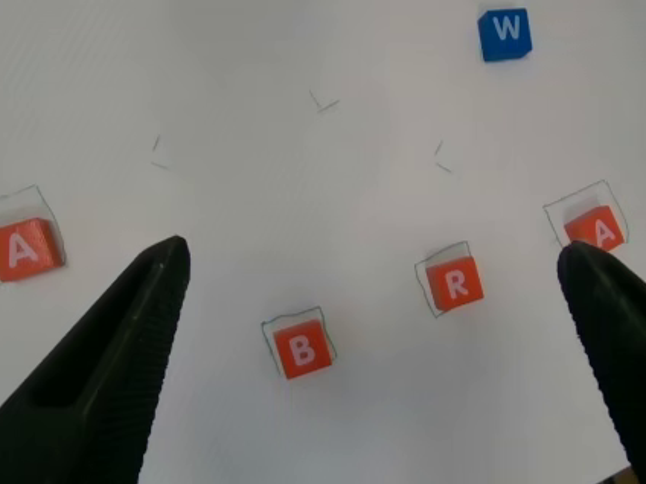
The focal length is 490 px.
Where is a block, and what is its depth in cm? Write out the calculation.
Pixel: (22, 244)
Endpoints: (15, 223), (31, 274)
Span in the image = sqrt((31 - 15)**2 + (274 - 223)**2) = 53 px
True span ~ 3.0 cm
Distance = focal length * true span / span in the image = 490 * 3.0 / 53 = 27.7 cm
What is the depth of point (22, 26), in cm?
28.8
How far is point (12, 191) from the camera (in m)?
0.287
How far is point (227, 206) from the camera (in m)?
0.310
